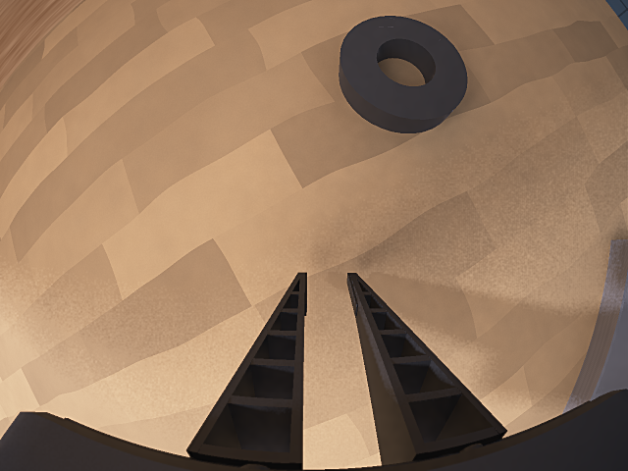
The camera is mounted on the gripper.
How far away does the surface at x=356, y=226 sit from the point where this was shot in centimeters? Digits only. 14.3
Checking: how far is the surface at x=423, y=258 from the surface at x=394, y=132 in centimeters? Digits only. 6.8
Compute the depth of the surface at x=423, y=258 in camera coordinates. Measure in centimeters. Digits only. 14.1
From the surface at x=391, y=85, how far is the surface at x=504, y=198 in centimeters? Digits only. 8.9
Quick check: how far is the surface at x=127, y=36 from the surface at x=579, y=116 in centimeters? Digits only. 35.1
